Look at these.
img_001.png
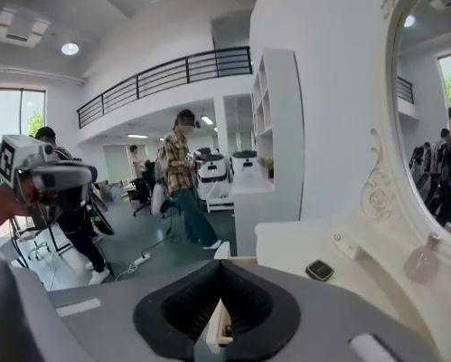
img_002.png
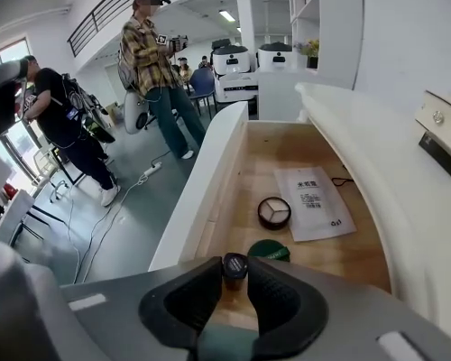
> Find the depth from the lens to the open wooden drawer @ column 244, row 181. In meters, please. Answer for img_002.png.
0.26 metres.
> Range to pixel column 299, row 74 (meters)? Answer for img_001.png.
0.85 metres.
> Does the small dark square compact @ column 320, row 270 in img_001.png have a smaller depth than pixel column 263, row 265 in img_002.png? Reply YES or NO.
NO.
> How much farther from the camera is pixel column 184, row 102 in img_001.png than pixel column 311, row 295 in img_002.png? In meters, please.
2.91 metres.
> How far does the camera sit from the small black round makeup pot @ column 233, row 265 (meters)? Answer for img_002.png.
0.09 metres.
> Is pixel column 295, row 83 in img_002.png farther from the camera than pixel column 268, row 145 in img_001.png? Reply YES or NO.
NO.
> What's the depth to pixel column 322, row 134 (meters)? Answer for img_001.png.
0.71 metres.
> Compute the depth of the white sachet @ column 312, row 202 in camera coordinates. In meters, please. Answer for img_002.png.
0.20 metres.
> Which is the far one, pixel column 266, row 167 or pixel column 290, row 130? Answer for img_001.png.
Pixel column 266, row 167.
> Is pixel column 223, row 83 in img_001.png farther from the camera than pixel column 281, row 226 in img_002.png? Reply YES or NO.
YES.
